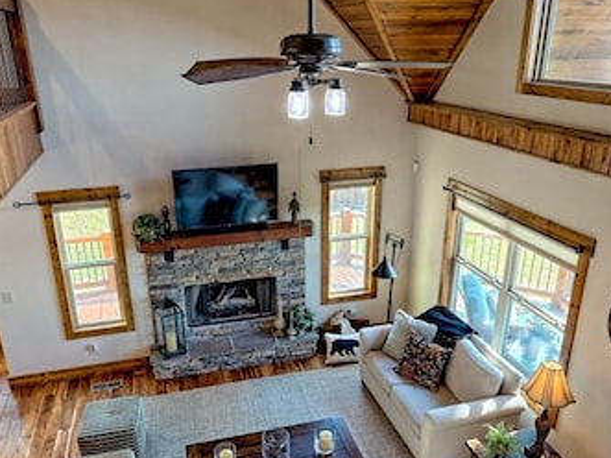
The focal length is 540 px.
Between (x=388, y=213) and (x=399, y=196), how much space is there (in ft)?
0.80

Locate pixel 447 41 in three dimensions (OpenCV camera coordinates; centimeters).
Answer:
(139, -184, 543)

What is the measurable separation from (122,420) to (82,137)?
9.40ft

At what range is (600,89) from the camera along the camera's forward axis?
13.0 feet

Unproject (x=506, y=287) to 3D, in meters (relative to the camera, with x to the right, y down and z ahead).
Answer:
(1.91, 0.56, 5.16)

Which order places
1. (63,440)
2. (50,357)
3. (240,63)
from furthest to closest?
(50,357) → (63,440) → (240,63)

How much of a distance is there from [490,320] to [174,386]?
3.51 meters

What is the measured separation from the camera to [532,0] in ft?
14.5

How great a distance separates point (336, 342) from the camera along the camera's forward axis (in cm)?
638

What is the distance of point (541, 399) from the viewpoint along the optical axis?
3.91m

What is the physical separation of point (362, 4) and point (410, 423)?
374 centimetres

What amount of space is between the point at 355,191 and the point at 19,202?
3.73 meters

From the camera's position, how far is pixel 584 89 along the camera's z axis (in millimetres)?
4055

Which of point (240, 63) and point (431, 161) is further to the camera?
point (431, 161)

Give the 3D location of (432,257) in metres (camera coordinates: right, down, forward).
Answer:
(1.50, 0.35, 6.42)

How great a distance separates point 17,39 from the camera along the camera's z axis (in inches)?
196

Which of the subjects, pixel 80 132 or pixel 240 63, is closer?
pixel 240 63

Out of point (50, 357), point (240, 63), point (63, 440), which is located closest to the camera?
point (240, 63)

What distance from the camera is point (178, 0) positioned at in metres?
5.40

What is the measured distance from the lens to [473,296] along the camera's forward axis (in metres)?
5.81

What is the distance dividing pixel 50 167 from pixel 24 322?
5.87ft

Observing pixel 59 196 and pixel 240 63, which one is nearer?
pixel 240 63

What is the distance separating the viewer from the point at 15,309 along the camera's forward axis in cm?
583
